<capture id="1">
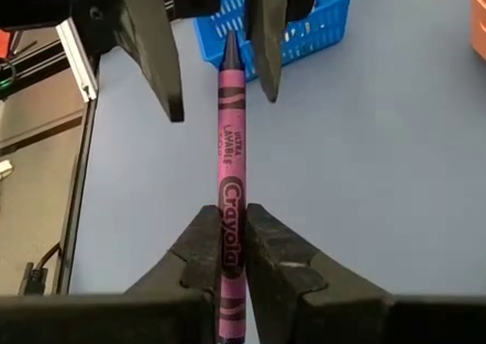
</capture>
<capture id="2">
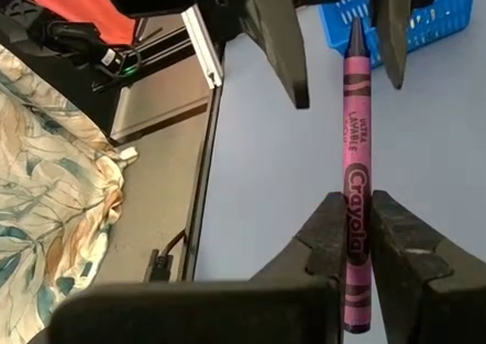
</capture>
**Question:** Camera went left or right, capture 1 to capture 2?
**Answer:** Left.

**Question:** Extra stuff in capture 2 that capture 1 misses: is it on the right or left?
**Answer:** Left.

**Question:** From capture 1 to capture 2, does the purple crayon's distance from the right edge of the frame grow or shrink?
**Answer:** Shrink.

